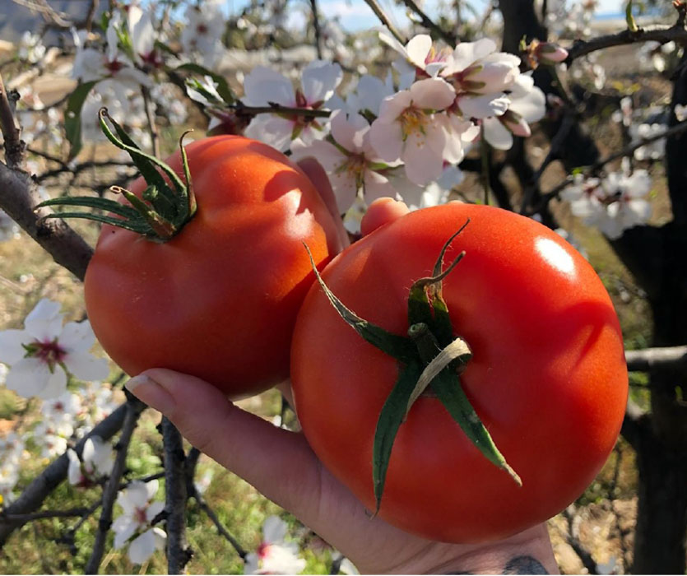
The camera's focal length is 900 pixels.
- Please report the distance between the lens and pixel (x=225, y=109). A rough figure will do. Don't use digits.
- Three hundred fifty-three millimetres
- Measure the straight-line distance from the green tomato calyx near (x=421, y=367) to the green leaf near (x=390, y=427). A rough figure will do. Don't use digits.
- Nineteen millimetres
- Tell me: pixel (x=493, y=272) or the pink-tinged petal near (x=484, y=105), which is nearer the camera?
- Pixel (x=493, y=272)
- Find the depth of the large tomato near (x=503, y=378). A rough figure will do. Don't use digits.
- Two hundred forty-one millimetres
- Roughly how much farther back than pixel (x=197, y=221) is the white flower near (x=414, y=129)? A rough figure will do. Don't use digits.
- Fifty-two millimetres
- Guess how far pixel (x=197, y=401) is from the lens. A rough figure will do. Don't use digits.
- Two hundred eighty-five millimetres
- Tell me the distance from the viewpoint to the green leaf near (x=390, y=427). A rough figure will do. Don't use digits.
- Two hundred thirty-eight millimetres
